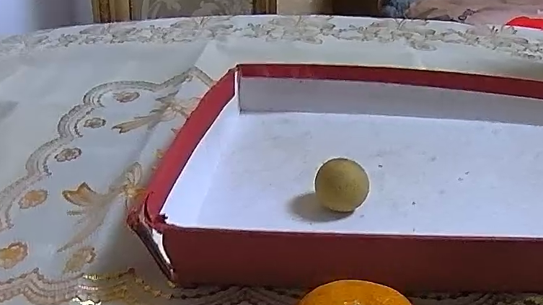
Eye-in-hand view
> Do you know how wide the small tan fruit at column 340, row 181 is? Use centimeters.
My estimate is 2.6 cm.
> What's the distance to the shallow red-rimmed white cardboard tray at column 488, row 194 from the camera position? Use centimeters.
Maybe 29.1 cm.
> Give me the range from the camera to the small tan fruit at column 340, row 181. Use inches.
Its depth is about 10.1 in.
